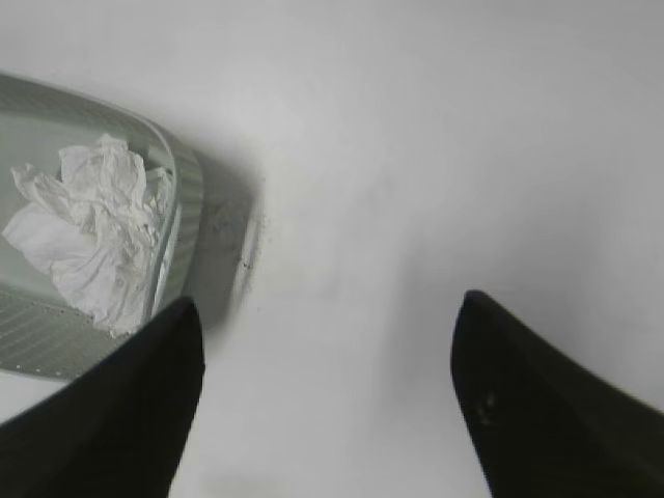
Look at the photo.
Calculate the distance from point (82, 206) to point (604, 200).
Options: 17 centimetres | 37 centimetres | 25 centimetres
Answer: 37 centimetres
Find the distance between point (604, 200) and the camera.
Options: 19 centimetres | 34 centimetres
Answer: 34 centimetres
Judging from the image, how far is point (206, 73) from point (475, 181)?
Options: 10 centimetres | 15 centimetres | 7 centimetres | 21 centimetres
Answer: 21 centimetres
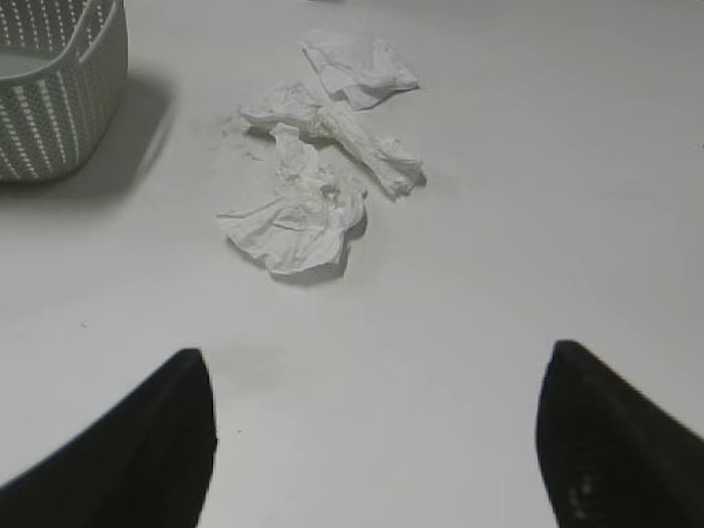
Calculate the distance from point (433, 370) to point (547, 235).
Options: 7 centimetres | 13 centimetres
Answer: 13 centimetres
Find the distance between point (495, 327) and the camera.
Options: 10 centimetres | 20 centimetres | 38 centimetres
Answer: 38 centimetres
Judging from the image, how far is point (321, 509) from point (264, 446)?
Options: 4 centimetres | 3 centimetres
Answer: 4 centimetres
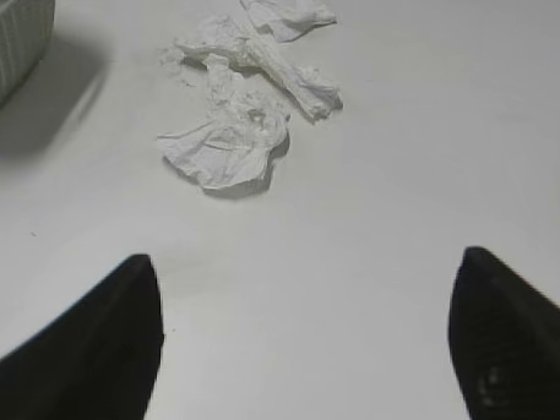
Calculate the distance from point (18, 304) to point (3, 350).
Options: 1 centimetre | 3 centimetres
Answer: 3 centimetres
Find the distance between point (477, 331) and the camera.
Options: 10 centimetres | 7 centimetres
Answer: 10 centimetres
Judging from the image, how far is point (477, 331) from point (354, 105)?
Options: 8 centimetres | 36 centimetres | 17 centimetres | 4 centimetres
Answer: 36 centimetres
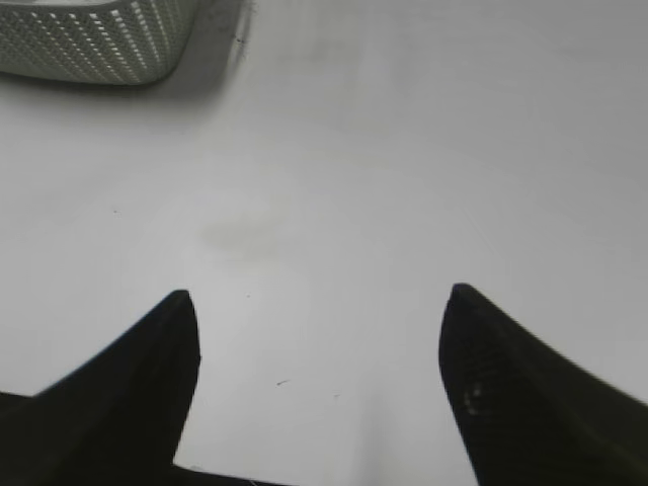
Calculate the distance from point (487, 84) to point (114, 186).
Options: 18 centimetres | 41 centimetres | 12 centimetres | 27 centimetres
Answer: 27 centimetres
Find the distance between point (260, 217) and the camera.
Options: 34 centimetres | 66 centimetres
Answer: 34 centimetres
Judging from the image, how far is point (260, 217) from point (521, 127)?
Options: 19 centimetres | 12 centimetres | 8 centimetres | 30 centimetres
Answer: 19 centimetres
